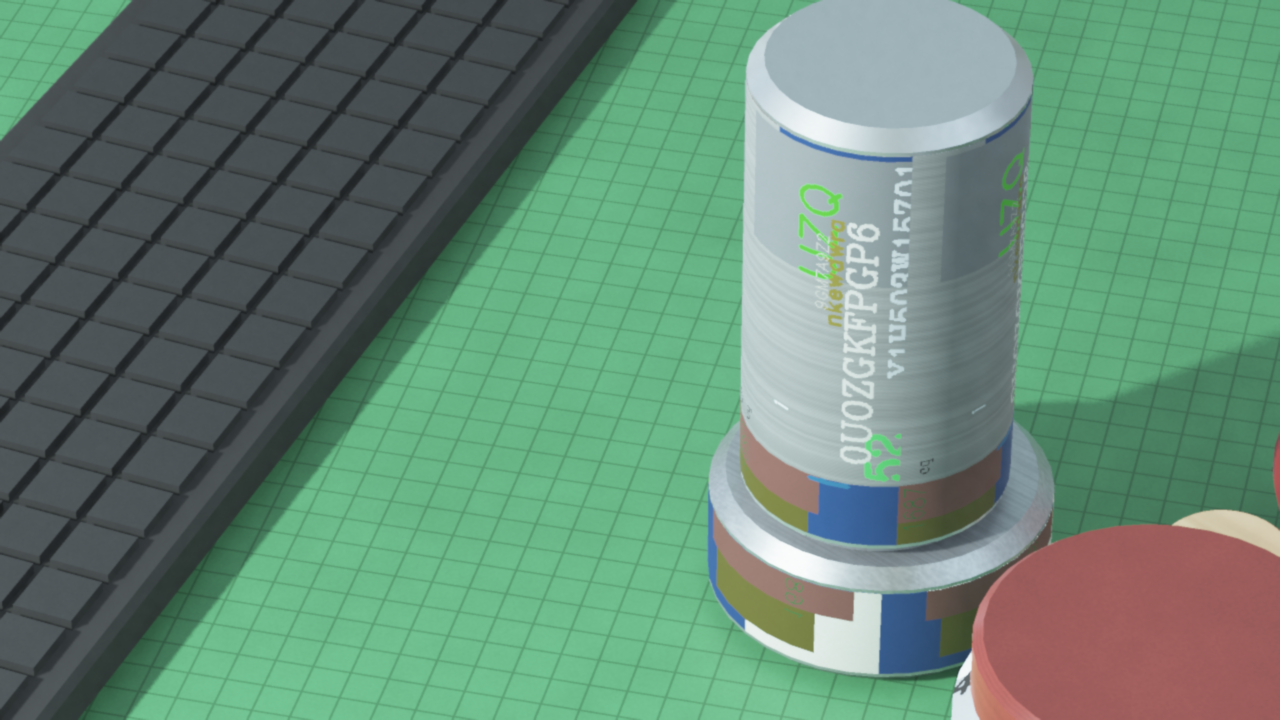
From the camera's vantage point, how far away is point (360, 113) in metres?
1.32

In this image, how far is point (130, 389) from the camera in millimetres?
1215

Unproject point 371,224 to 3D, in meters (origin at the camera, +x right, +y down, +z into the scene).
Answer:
(-0.073, -0.037, 1.275)

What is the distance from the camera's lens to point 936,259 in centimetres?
107.9

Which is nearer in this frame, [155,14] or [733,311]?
[733,311]

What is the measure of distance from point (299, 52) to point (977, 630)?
0.47m

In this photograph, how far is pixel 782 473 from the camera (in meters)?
1.13

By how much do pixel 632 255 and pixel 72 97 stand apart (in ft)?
0.55

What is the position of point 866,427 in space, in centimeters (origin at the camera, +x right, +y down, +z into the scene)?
(5.3, 1.6, 110.6)

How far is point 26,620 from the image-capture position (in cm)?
114.1

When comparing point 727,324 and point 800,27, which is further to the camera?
point 727,324

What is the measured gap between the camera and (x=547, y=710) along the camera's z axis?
1.14m

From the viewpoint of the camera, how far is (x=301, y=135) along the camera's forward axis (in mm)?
1309

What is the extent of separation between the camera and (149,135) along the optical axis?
1309mm

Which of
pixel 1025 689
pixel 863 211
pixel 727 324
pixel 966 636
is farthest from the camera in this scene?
pixel 727 324

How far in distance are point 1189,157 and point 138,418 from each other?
0.32 meters

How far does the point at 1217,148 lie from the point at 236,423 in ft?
1.00
